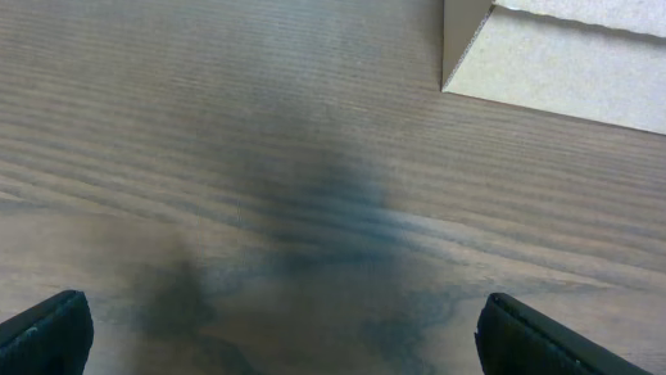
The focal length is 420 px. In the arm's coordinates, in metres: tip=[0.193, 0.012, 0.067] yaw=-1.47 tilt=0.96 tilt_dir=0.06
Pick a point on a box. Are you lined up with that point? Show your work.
Box: at (567, 4)
Where the gripper would land if lowered straight down: (268, 350)
Offset right in the picture ~ 0.118 m
Offset up in the picture ~ 0.124 m
Picture right, in the arm's axes = (cos(yaw), sin(yaw)) = (cos(-1.47), sin(-1.47)) = (0.101, -0.995)
Picture up, in the arm's axes = (-sin(yaw), cos(yaw)) = (0.995, 0.101)
Move = offset right * picture right + offset up * picture up = 0.118 * (0.101, -0.995) + 0.124 * (0.995, 0.101) = (0.135, -0.105) m
Goal = tip + move = (0.193, 0.012) + (0.135, -0.105) = (0.328, -0.093) m
Distance to move = sqrt(0.135**2 + (-0.105)**2) = 0.171 m
Lined up (within 0.02 m)? 0.171 >= 0.02, so no
